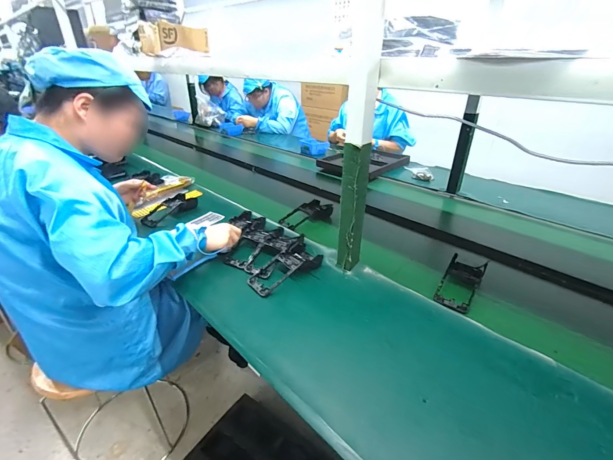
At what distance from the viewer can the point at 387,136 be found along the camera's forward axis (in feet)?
5.785

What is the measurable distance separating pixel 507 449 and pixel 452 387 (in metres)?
0.099

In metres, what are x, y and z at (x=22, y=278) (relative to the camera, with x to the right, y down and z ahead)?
(-0.601, 0.102, 0.654)

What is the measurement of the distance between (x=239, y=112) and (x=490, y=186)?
76.37 inches

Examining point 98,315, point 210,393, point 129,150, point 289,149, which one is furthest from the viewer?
point 289,149

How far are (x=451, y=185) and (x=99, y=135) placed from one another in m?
1.151

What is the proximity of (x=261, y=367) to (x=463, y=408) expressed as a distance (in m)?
0.335

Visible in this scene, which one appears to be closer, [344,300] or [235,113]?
[344,300]

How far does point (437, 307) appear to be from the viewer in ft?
2.061

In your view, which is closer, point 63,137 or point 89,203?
point 89,203

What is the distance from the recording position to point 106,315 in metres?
0.756

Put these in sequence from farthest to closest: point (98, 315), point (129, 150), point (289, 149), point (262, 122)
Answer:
point (289, 149)
point (262, 122)
point (129, 150)
point (98, 315)

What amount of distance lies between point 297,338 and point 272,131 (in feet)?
6.120

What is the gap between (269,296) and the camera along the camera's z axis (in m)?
0.676

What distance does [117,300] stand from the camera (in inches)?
24.12

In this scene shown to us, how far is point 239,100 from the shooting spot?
2.585 m

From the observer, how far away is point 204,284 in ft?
2.393

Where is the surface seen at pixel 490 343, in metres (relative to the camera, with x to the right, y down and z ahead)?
(0.335, 0.207, 0.562)

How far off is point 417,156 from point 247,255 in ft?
4.704

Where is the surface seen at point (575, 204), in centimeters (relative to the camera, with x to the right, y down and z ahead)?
(102.4, -9.9, 116.7)

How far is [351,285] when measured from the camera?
696 mm

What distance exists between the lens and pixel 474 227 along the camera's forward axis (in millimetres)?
1171

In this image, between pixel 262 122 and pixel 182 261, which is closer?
pixel 182 261
